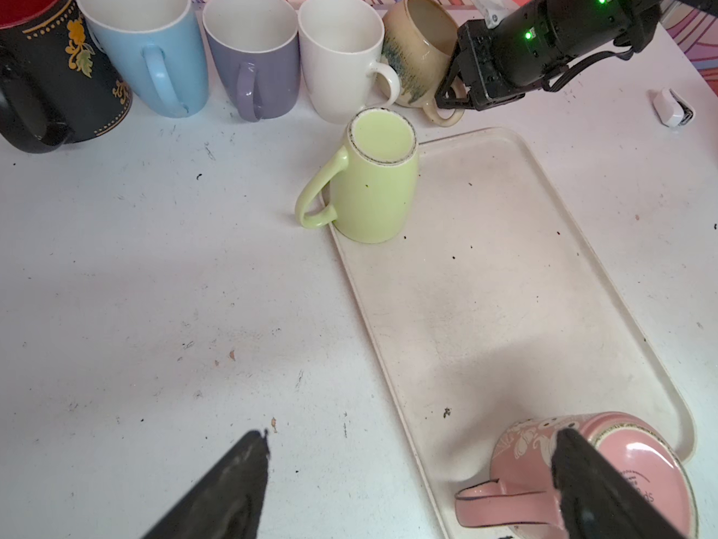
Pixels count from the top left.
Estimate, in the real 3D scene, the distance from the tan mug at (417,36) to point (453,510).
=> About 404 millimeters, straight-line.
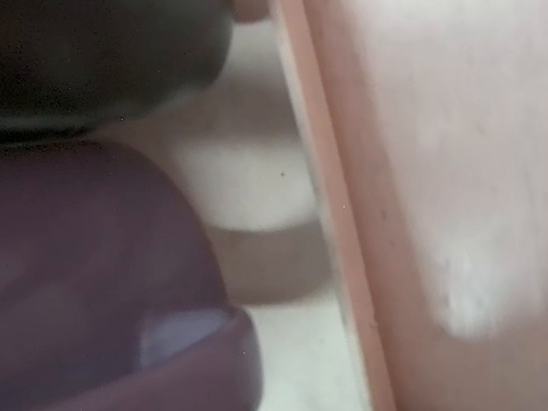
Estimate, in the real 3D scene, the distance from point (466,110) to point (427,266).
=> About 27 millimeters, straight-line.
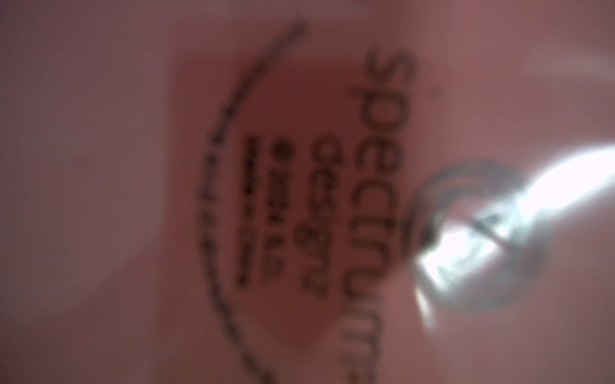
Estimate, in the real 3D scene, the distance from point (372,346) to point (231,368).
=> About 64 millimeters, straight-line.
